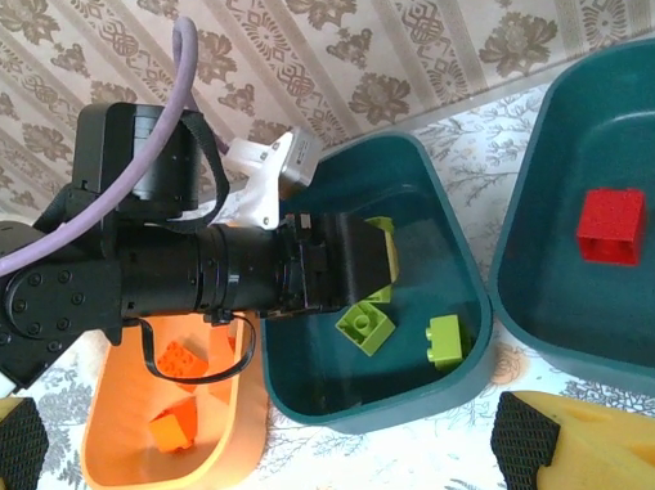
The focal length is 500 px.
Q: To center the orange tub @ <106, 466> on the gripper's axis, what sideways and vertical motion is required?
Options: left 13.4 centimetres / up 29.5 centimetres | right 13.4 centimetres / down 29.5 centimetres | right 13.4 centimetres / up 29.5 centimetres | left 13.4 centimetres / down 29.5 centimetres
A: left 13.4 centimetres / down 29.5 centimetres
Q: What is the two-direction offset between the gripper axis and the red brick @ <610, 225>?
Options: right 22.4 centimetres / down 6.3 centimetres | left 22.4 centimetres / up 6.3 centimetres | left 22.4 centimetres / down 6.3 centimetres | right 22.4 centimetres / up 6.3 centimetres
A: right 22.4 centimetres / down 6.3 centimetres
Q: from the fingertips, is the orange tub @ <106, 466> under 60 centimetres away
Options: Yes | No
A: Yes
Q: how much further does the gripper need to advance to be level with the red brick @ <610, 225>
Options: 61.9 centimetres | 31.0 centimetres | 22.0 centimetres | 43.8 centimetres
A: 22.0 centimetres
